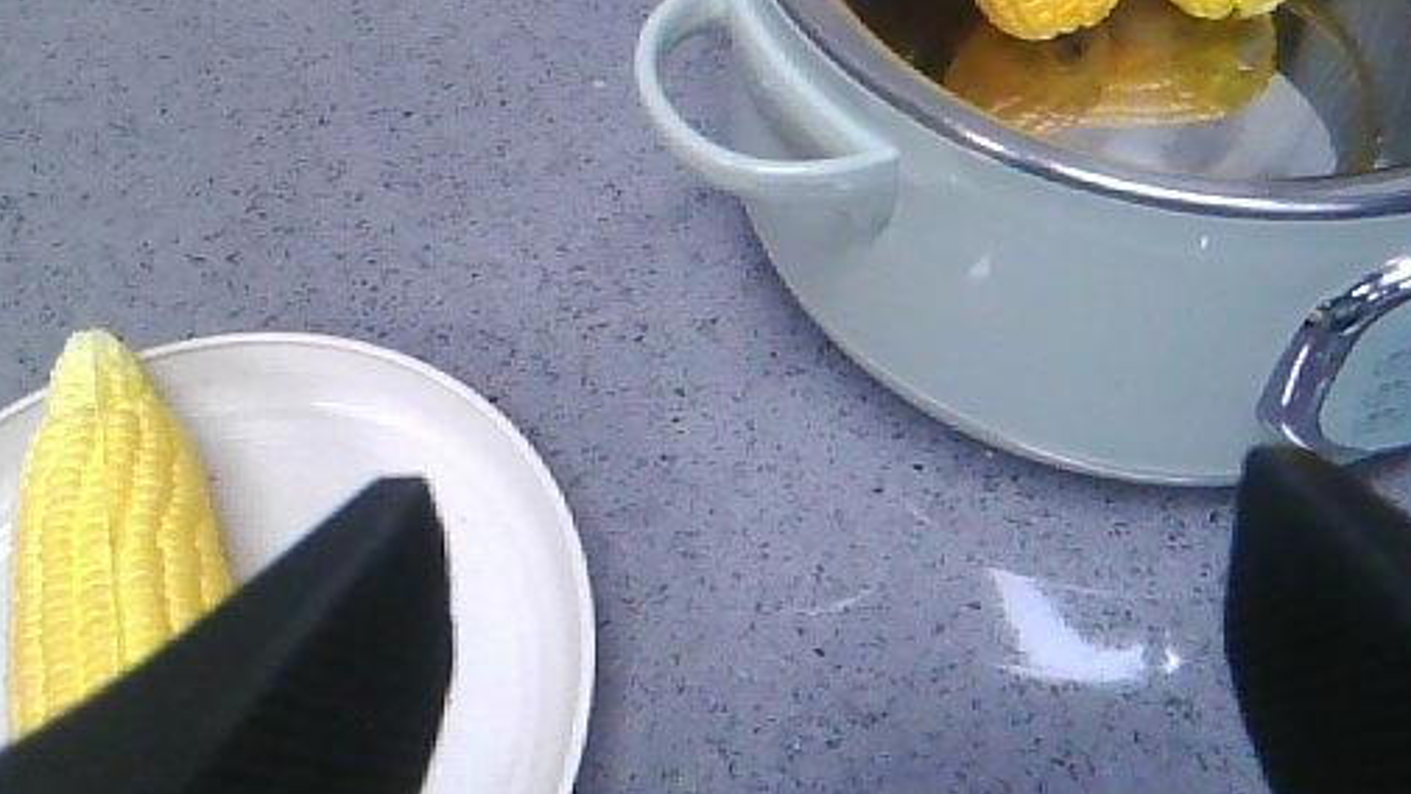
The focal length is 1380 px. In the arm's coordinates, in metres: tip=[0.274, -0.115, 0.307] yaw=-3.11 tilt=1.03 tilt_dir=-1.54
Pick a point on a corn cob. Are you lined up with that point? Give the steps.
Corn cob: at (121, 563)
Where the gripper would land if lowered vertically: below the image
Offset right in the image ≈ -0.161 m
Offset up in the image ≈ 0.079 m
Image right, in the arm's axes = (cos(yaw), sin(yaw)) = (cos(-3.11), sin(-3.11)) = (-1.000, -0.032)
Image up, in the arm's axes = (-sin(yaw), cos(yaw)) = (0.032, -1.000)
Move = offset right × image right + offset up × image up = -0.161 × (-1.000, -0.032) + 0.079 × (0.032, -1.000) = (0.164, -0.074) m
Goal = tip + move = (0.274, -0.115) + (0.164, -0.074) = (0.438, -0.189) m
Distance to move = √(0.164² + (-0.074)²) = 0.180 m
Lined up (within 0.02 m)? 0.180 ≥ 0.02, so no
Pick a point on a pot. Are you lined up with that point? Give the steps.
Pot: at (1336, 264)
Where the gripper would land if lowered vertically: below the image
Offset right in the image ≈ 0.105 m
Offset up in the image ≈ 0.113 m
Image right, in the arm's axes = (cos(yaw), sin(yaw)) = (cos(-3.11), sin(-3.11)) = (-1.000, -0.032)
Image up, in the arm's axes = (-sin(yaw), cos(yaw)) = (0.032, -1.000)
Move = offset right × image right + offset up × image up = 0.105 × (-1.000, -0.032) + 0.113 × (0.032, -1.000) = (-0.101, -0.116) m
Goal = tip + move = (0.274, -0.115) + (-0.101, -0.116) = (0.173, -0.231) m
Distance to move = √((-0.101)² + (-0.116)²) = 0.154 m
Lined up (within 0.02 m)? 0.154 ≥ 0.02, so no
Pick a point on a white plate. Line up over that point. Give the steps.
White plate: at (300, 417)
Where the gripper would land if lowered vertically: below the image
Offset right in the image ≈ -0.145 m
Offset up in the image ≈ 0.137 m
Image right, in the arm's axes = (cos(yaw), sin(yaw)) = (cos(-3.11), sin(-3.11)) = (-1.000, -0.032)
Image up, in the arm's axes = (-sin(yaw), cos(yaw)) = (0.032, -1.000)
Move = offset right × image right + offset up × image up = -0.145 × (-1.000, -0.032) + 0.137 × (0.032, -1.000) = (0.149, -0.132) m
Goal = tip + move = (0.274, -0.115) + (0.149, -0.132) = (0.423, -0.247) m
Distance to move = √(0.149² + (-0.132)²) = 0.199 m
Already lined up (within 0.02 m)? 0.199 ≥ 0.02, so no
